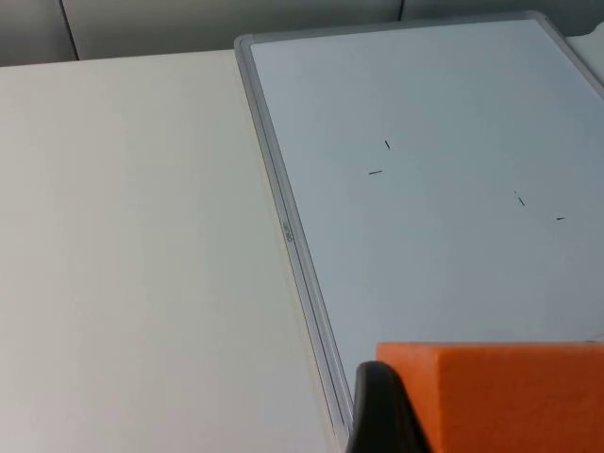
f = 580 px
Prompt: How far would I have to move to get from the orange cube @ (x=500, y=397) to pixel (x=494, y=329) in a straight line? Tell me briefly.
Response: Close to 38.0 cm.

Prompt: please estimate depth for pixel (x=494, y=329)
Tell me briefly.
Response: It's roughly 44.8 cm from the lens.

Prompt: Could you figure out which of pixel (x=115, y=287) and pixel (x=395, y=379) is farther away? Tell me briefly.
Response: Pixel (x=115, y=287) is the more distant one.

